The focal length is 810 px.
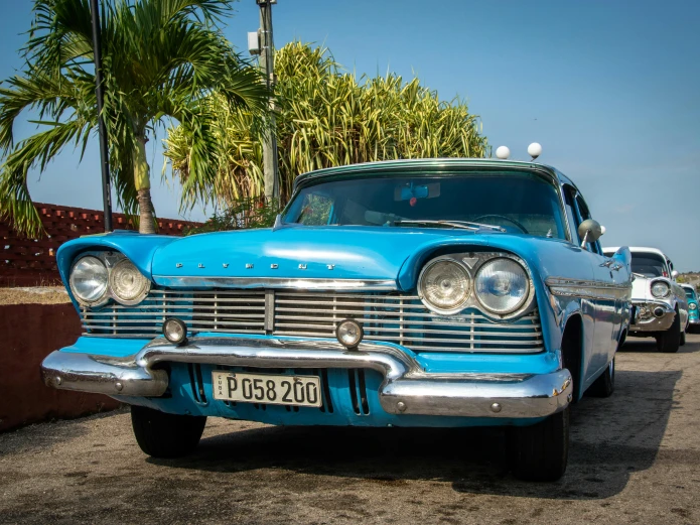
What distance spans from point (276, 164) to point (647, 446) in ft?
27.2

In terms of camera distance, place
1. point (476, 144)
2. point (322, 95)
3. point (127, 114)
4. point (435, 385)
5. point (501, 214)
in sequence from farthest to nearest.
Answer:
1. point (476, 144)
2. point (322, 95)
3. point (127, 114)
4. point (501, 214)
5. point (435, 385)

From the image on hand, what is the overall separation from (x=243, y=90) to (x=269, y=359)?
656cm

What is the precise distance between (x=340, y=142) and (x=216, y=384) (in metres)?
12.5

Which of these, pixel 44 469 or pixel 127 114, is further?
pixel 127 114

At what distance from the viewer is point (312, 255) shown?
3.05 metres

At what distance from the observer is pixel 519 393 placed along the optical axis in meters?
2.70

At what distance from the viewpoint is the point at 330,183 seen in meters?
4.37

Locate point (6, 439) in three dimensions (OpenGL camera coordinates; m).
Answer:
(-1.95, -1.01, -4.56)

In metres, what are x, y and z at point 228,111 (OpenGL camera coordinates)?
(-2.24, 2.78, -14.81)

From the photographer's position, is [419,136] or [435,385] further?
[419,136]

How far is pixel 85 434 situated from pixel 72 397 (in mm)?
651

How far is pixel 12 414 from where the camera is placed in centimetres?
483

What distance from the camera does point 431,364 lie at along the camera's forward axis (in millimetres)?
2875

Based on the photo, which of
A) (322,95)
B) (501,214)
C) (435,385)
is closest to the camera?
(435,385)

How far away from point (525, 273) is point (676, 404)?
348 cm

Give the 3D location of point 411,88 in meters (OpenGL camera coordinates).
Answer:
(1.39, 3.94, -18.20)

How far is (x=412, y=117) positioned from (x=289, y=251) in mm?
14518

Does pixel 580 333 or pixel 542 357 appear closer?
pixel 542 357

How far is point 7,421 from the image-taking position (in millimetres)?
4793

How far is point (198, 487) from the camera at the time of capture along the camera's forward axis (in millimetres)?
3276

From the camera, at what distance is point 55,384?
11.1 ft

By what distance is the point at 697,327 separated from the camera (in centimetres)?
1797
